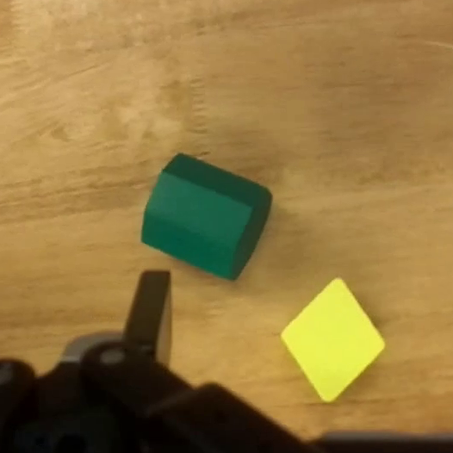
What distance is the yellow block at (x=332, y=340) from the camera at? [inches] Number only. 8.4
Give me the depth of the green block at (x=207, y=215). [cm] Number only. 22.3
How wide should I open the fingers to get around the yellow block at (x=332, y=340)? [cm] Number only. 2.9
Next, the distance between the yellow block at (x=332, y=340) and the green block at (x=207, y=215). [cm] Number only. 6.1
